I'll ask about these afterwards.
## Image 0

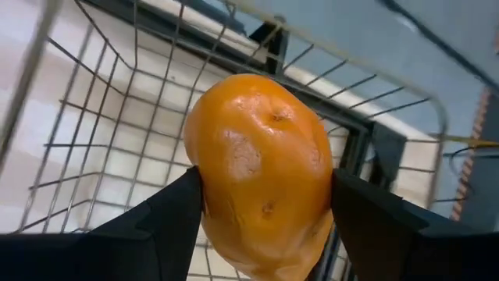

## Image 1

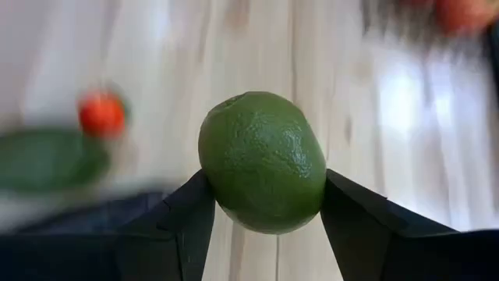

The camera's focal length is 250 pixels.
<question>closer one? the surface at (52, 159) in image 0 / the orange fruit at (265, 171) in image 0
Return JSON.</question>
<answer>{"result": "orange fruit at (265, 171) in image 0"}</answer>
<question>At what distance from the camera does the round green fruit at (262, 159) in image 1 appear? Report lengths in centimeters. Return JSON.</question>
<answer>{"result_cm": 8.1}</answer>
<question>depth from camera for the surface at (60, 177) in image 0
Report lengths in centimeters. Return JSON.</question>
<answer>{"result_cm": 22.2}</answer>
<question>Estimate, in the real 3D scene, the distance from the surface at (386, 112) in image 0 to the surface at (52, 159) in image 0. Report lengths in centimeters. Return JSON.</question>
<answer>{"result_cm": 38.6}</answer>
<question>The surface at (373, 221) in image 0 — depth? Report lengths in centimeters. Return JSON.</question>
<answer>{"result_cm": 7.5}</answer>
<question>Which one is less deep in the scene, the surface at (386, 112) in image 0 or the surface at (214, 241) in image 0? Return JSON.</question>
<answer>{"result": "surface at (214, 241) in image 0"}</answer>
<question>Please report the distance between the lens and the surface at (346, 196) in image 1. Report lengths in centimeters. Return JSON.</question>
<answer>{"result_cm": 7.9}</answer>
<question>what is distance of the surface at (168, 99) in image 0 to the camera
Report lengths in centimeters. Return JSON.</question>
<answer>{"result_cm": 25.4}</answer>
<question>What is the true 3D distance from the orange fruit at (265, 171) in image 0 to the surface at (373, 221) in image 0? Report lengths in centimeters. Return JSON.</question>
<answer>{"result_cm": 3.8}</answer>
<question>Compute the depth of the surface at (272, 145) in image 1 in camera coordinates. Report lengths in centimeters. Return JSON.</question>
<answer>{"result_cm": 8.2}</answer>
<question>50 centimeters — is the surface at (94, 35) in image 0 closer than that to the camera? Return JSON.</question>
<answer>{"result": true}</answer>
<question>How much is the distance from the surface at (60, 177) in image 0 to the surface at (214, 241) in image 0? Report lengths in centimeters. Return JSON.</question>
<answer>{"result_cm": 19.3}</answer>
